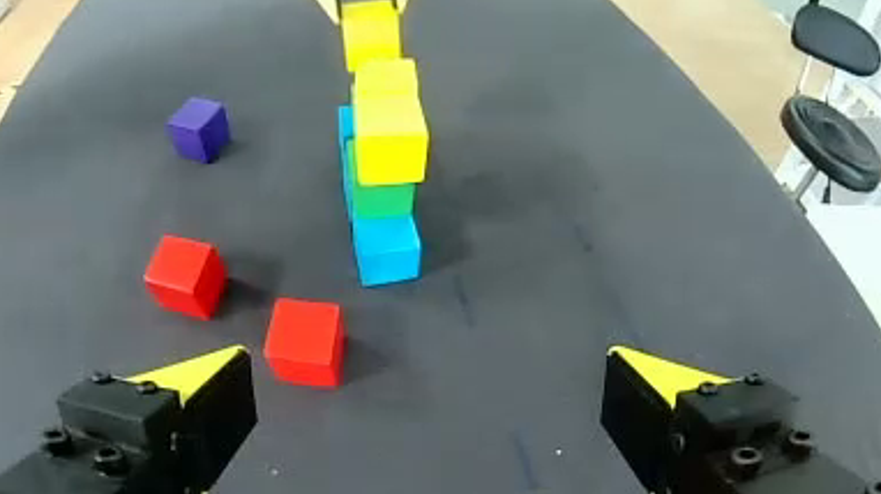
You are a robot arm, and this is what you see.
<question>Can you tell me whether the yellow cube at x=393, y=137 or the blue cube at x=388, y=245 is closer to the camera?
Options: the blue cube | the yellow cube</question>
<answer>the yellow cube</answer>
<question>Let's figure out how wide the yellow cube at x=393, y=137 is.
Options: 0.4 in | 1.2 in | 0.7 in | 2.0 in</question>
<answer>1.2 in</answer>
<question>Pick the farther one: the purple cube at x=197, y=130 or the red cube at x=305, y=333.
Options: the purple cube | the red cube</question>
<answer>the purple cube</answer>
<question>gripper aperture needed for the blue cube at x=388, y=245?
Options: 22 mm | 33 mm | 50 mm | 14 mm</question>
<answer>33 mm</answer>
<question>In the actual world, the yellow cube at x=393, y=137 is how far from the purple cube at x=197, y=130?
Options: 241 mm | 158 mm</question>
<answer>158 mm</answer>
